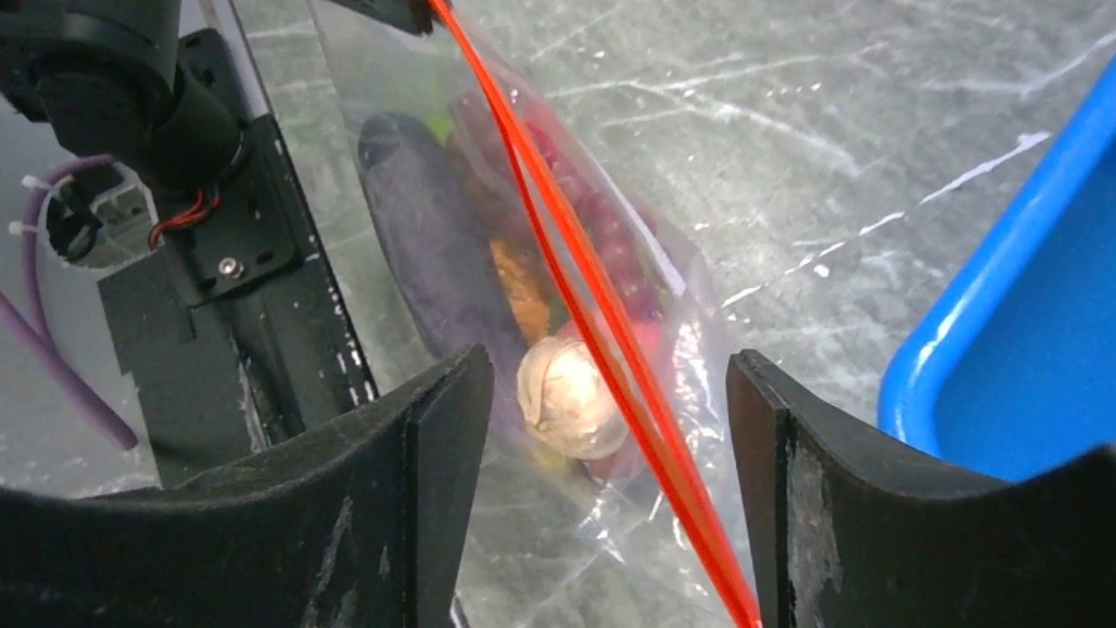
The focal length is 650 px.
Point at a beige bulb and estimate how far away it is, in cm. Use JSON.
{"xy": [575, 419], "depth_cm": 23.4}
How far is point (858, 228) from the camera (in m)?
0.384
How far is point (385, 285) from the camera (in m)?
0.381
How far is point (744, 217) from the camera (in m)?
0.389
